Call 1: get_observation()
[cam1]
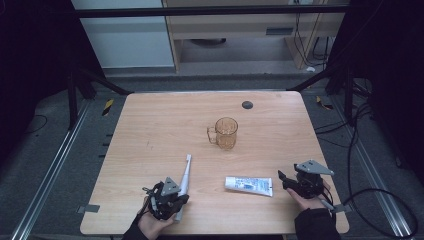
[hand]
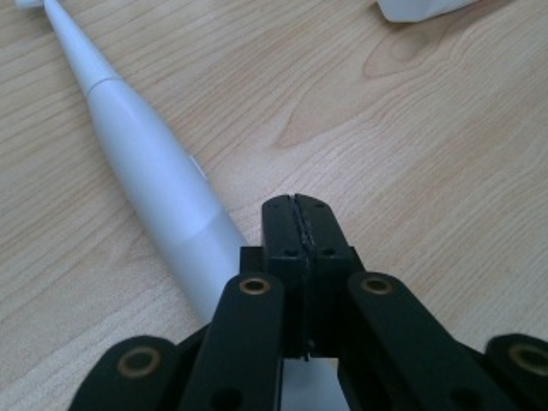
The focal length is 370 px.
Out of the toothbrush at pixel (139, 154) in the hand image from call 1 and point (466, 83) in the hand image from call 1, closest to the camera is the toothbrush at pixel (139, 154) in the hand image from call 1.
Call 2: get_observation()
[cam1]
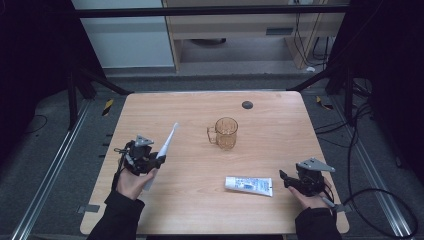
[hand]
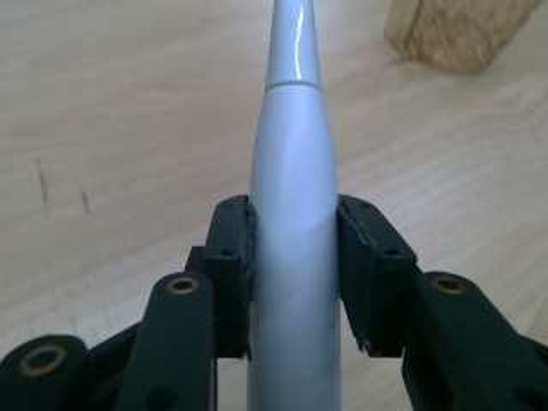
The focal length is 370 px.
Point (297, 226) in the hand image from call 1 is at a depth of 9.0 centimetres.
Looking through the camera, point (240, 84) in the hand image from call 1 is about 16.0 centimetres away.
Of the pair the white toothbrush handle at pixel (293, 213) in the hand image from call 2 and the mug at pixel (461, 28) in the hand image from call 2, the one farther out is the mug.
